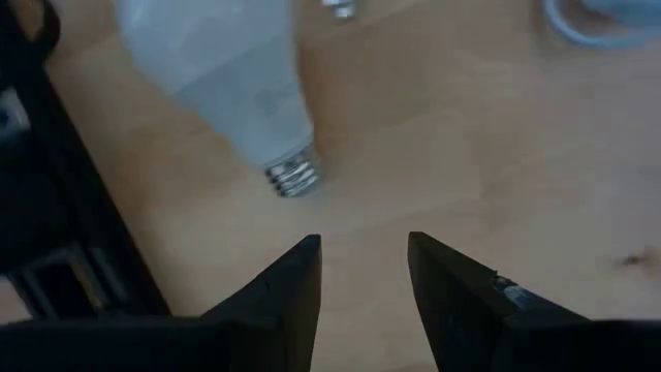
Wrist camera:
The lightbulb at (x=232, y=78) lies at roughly 12cm from the camera.
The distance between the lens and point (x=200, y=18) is 11cm.
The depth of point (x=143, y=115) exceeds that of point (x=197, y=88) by 5cm.
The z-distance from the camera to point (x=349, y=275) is 17cm.
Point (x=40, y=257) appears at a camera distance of 18cm.
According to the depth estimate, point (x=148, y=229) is 19cm from the camera.
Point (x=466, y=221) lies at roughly 16cm from the camera.
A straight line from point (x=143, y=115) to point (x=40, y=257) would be 10cm long.
